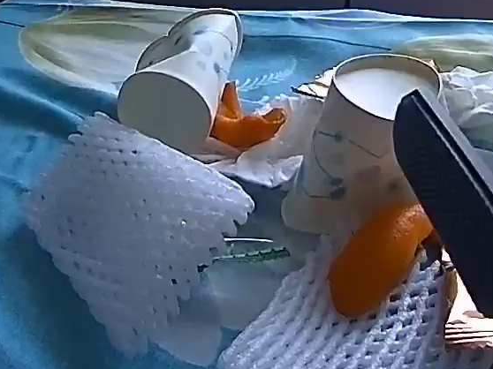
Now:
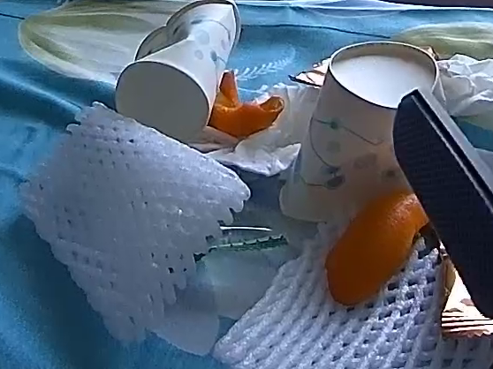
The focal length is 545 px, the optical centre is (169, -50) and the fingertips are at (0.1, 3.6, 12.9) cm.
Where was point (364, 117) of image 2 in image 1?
[368, 130]
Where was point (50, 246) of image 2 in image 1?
[52, 256]
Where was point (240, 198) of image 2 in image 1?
[244, 210]
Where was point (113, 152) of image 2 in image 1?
[116, 162]
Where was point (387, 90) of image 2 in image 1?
[390, 101]
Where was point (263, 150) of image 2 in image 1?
[266, 161]
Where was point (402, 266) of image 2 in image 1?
[404, 277]
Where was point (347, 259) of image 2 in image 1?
[350, 270]
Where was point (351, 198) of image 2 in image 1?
[353, 210]
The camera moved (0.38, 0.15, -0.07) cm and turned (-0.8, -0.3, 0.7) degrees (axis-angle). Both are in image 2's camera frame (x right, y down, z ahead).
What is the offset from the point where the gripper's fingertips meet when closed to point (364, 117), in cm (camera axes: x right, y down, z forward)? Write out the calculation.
Same point in image 1: (368, 130)
Lens distortion: too large to triangulate
Estimated depth ≈ 21.0 cm
Right of the camera ≈ 8.1 cm
Down from the camera ≈ 7.0 cm
Offset = (right, down, depth) - fingertips = (8.1, 7.0, 21.0) - (0.1, 3.6, 12.9) = (8.0, 3.4, 8.1) cm
If I closed now, would that point be between the fingertips? no
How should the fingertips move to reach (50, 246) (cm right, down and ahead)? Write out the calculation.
Same point in image 1: (52, 256)
Lens distortion: too large to triangulate
Estimated depth ≈ 22.6 cm
Right of the camera ≈ -5.6 cm
Down from the camera ≈ 14.0 cm
Offset = (right, down, depth) - fingertips = (-5.6, 14.0, 22.6) - (0.1, 3.6, 12.9) = (-5.7, 10.4, 9.7) cm
If I closed now, would that point be between the fingertips? no
